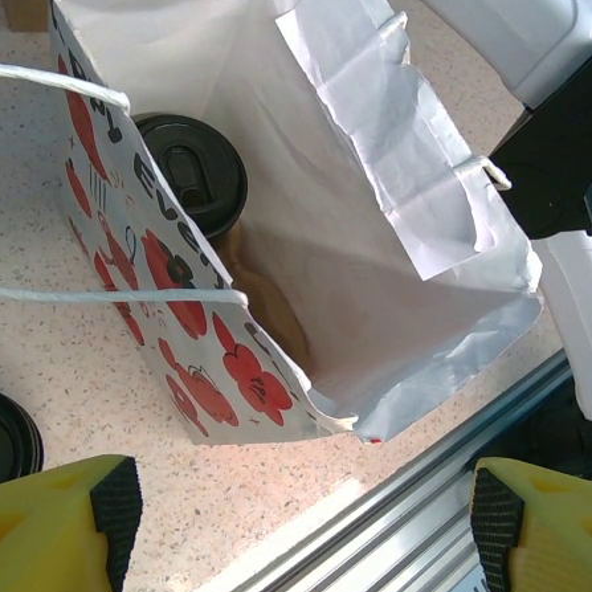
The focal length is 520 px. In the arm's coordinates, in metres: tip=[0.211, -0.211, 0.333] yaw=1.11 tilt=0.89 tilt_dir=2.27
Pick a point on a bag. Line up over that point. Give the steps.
Bag: at (382, 231)
Going straight down, the gripper lands at: (108, 468)
Error right in the image: about 0.106 m
Error up in the image: about 0.124 m
Image right, in the arm's axes = (cos(yaw), sin(yaw)) = (cos(1.11), sin(1.11)) = (0.445, 0.896)
Image up, in the arm's axes = (-sin(yaw), cos(yaw)) = (-0.896, 0.445)
Move = error right * image right + error up * image up = 0.106 * (0.445, 0.896) + 0.124 * (-0.896, 0.445) = (-0.064, 0.150) m
Goal = tip + move = (0.211, -0.211) + (-0.064, 0.150) = (0.147, -0.061) m
Length of the move = sqrt((-0.064)^2 + 0.150^2) = 0.163 m
Lined up before the move (within 0.02 m)? 0.163 >= 0.02, so no
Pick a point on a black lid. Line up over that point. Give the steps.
Black lid: at (203, 167)
Going straight down, the gripper lands at: (108, 468)
Error right in the image: about 0.022 m
Error up in the image: about 0.179 m
Image right, in the arm's axes = (cos(yaw), sin(yaw)) = (cos(1.11), sin(1.11)) = (0.445, 0.896)
Image up, in the arm's axes = (-sin(yaw), cos(yaw)) = (-0.896, 0.445)
Move = error right * image right + error up * image up = 0.022 * (0.445, 0.896) + 0.179 * (-0.896, 0.445) = (-0.151, 0.099) m
Goal = tip + move = (0.211, -0.211) + (-0.151, 0.099) = (0.060, -0.112) m
Length of the move = sqrt((-0.151)^2 + 0.099^2) = 0.181 m
Lined up before the move (within 0.02 m)? 0.181 >= 0.02, so no
